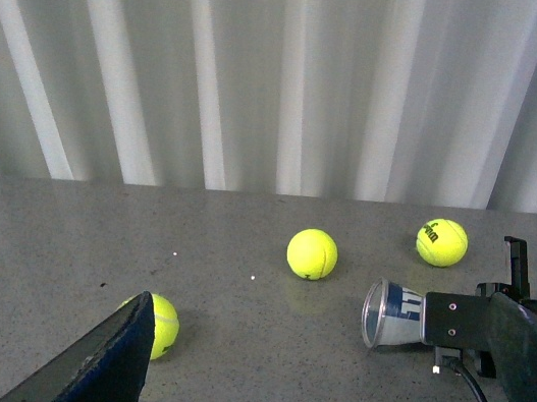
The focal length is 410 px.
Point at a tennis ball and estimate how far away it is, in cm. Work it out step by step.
Position in the image: (313, 248)
Edges: (312, 229), (312, 279)
Size in the image = 279 - 229 = 50 px
True size ~ 6.5 cm
Depth = focal length * true size / size in the image = 410 * 6.5 / 50 = 53.3 cm
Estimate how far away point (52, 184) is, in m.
0.748
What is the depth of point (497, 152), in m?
0.682
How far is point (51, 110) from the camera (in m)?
0.682
